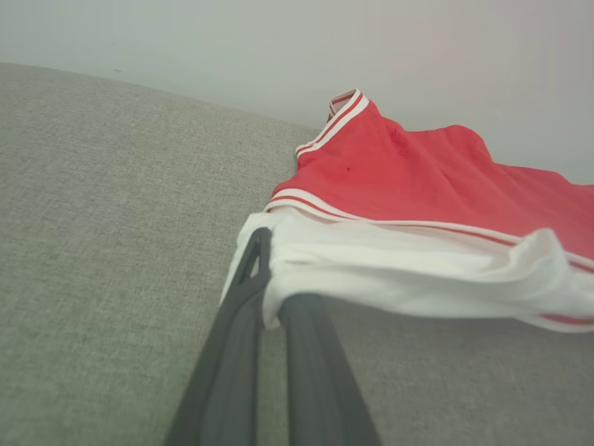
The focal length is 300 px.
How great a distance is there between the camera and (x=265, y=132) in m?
0.275

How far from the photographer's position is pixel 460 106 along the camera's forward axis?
448 mm

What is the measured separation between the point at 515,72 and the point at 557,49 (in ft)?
0.179

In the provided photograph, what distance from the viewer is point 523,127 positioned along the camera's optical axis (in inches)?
18.44

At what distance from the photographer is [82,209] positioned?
162 millimetres

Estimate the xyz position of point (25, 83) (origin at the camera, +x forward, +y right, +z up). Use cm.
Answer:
(24.4, -23.5, 12.0)

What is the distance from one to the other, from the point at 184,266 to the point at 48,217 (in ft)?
0.255

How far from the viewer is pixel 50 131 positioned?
202mm

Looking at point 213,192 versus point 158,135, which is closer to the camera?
point 213,192

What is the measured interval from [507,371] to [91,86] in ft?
1.230

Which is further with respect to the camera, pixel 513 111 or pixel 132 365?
pixel 513 111

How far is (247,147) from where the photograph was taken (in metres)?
0.249

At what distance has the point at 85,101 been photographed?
0.792 feet

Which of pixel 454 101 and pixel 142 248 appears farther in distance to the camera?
pixel 454 101

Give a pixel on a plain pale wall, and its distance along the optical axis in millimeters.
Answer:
(203, 43), 399 millimeters

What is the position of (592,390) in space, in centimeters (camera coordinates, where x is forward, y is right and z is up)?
(16.6, 16.4, -9.3)

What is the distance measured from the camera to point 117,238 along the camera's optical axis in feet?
0.508

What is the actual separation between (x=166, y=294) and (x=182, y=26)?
39.2 cm
